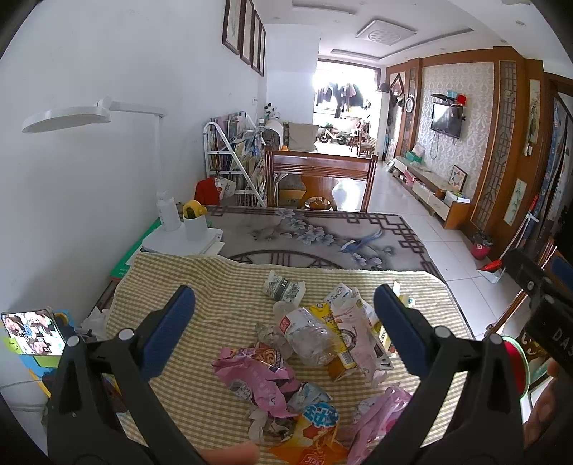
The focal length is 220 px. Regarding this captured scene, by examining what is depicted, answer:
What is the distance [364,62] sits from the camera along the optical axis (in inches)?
156.93

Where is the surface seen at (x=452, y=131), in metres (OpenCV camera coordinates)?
(2.340, -1.310, 2.224)

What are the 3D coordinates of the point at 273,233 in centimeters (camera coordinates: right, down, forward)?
(-3.4, 2.6, 64.9)

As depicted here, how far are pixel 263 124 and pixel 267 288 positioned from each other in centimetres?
279.6

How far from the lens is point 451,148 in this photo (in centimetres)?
235.3

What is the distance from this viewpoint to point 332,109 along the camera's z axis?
4881mm

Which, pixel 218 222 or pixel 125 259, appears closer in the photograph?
pixel 125 259

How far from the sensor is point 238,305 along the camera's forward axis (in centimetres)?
41.5

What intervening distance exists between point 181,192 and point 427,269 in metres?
0.951

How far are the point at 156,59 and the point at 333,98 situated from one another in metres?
5.185

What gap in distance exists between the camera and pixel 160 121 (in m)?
0.450

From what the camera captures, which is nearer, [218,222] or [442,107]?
[218,222]

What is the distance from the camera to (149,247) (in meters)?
0.501

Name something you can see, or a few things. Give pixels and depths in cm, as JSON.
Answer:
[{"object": "checked cloth", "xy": [206, 298], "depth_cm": 41.6}, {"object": "patterned table cover", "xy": [322, 236], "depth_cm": 64.0}, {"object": "wooden chair", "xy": [319, 179], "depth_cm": 78.7}]

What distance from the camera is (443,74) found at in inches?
84.59

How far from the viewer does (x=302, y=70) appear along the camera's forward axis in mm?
2892

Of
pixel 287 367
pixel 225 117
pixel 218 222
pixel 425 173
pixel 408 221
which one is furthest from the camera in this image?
pixel 425 173

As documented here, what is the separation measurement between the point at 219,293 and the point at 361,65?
5.743m
